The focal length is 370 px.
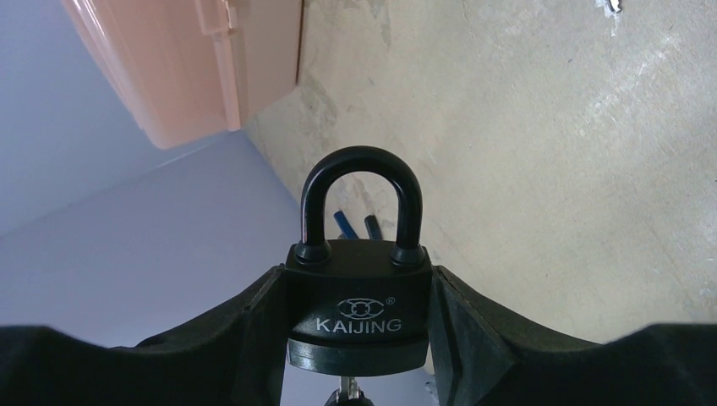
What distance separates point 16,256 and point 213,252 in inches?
14.16

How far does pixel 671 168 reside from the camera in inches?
8.59

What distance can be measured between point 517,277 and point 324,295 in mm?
308

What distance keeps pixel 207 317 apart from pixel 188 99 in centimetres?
38.8

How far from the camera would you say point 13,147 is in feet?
1.89

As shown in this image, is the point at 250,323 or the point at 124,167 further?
the point at 124,167

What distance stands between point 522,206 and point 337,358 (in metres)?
0.25

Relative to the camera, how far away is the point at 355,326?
13.2 centimetres

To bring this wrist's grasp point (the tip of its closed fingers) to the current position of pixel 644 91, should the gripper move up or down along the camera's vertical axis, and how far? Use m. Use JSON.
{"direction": "up", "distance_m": 0.093}

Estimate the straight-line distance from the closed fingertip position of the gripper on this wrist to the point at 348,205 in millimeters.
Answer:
471

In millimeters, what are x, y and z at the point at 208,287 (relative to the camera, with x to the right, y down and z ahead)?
(-322, 163, 752)

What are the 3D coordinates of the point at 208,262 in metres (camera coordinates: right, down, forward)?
(-0.331, 0.115, 0.772)

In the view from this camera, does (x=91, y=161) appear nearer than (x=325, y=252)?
No

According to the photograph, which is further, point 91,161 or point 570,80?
point 91,161

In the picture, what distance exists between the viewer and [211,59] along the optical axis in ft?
1.27

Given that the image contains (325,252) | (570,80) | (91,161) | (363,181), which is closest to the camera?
(325,252)

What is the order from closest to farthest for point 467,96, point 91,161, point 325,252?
point 325,252, point 467,96, point 91,161

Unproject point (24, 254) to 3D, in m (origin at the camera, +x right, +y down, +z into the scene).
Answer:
(-0.663, 0.090, 0.707)

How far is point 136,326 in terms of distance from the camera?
69.6cm

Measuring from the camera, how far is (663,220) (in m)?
0.24

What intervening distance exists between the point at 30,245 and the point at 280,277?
2.833ft

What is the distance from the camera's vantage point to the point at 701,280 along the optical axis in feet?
0.78

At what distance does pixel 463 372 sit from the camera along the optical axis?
9.5cm

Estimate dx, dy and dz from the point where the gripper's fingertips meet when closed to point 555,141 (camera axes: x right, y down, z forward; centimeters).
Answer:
(14.2, -7.5, 12.0)

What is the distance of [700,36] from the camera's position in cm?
18.0

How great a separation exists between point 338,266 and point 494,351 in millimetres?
69

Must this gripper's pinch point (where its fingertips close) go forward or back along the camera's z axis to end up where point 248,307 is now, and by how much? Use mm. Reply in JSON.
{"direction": "back", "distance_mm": 50}
